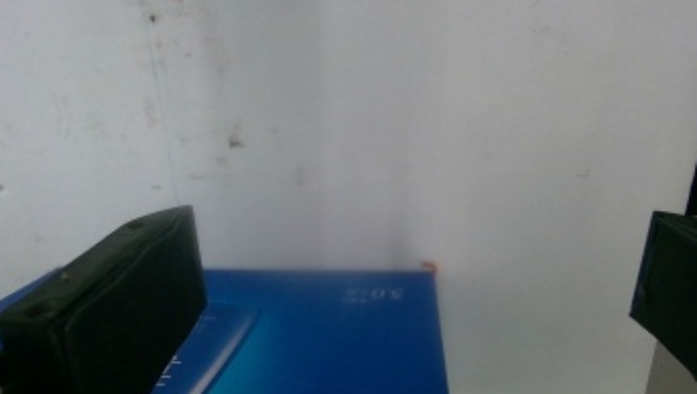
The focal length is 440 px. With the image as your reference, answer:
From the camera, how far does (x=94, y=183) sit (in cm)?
27.4

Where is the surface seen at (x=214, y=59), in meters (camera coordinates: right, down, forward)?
(-0.072, -0.074, 0.243)

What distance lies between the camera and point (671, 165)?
0.232m

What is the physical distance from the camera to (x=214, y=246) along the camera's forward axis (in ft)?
0.913

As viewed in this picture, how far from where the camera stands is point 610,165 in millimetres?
235

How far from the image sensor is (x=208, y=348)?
203mm

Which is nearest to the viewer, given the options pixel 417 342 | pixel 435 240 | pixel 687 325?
pixel 687 325

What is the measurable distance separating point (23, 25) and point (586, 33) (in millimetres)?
298

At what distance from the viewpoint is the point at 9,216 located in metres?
0.288

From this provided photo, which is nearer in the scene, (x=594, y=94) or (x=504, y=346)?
(x=594, y=94)

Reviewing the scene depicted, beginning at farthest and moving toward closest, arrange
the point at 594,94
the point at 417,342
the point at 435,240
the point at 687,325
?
the point at 435,240, the point at 594,94, the point at 417,342, the point at 687,325

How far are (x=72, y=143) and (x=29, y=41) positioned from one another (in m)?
0.057

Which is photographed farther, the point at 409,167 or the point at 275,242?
the point at 275,242

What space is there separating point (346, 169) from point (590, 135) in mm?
135

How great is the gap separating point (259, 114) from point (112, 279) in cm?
19.0

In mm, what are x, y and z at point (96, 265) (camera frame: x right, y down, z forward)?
(-40, 11, 72)

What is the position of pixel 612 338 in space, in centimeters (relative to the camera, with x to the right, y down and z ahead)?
(16.8, 9.0, 26.8)

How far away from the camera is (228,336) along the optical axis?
8.32 inches

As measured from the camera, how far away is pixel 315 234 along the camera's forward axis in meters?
0.268

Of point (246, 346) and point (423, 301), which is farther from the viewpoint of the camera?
point (423, 301)

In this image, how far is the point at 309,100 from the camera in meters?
0.244

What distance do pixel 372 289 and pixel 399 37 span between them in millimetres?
137

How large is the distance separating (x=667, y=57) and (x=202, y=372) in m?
0.269
